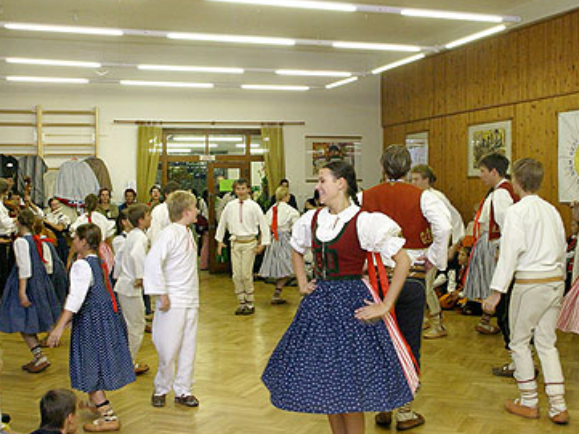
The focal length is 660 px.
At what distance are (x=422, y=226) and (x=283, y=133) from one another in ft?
29.5

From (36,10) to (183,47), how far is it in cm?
310

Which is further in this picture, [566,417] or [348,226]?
[566,417]

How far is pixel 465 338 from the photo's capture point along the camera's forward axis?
656 centimetres

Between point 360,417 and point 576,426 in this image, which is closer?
point 360,417

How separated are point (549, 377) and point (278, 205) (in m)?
5.45

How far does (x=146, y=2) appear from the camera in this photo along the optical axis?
29.6ft

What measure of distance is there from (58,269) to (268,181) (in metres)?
6.60

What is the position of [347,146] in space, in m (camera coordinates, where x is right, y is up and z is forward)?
(1.18, 1.46, 13.33)

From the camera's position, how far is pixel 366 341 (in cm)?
316

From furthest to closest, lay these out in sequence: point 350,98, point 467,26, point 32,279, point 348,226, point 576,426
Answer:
point 350,98
point 467,26
point 32,279
point 576,426
point 348,226

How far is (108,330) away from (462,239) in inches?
148

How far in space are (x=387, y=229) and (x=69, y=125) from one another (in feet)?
31.5

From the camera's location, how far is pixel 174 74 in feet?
39.2

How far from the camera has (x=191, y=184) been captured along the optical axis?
12474mm

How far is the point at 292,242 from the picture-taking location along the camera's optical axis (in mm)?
3542

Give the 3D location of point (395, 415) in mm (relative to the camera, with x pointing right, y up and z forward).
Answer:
(663, -1232, 4220)

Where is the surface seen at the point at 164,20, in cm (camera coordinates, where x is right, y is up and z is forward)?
(-196, 310, 1007)

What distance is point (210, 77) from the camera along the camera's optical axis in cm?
1224

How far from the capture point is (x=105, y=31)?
7.63 m

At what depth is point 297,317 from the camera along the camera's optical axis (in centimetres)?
328

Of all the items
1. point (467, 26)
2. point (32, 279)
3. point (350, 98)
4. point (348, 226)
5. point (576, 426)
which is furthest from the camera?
point (350, 98)
